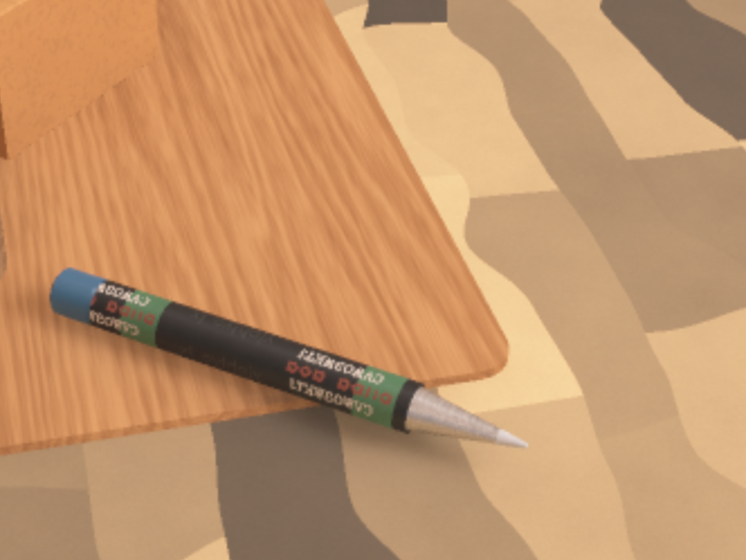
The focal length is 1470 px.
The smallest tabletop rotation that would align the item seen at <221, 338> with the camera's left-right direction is 24°.
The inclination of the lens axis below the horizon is 38°.
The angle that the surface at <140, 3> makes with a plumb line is 0°.
